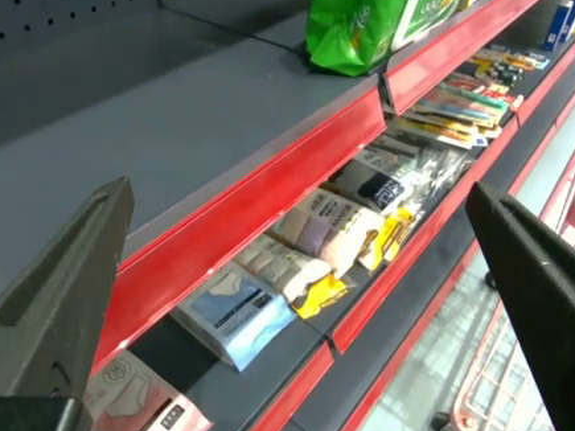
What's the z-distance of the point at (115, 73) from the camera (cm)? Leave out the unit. 39.3
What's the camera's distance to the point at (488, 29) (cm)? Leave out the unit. 54.1
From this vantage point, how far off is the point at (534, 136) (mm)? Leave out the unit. 1660
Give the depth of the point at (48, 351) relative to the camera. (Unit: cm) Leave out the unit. 7.9
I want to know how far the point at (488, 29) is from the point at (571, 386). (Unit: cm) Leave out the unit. 55.6
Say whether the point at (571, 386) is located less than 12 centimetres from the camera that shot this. Yes
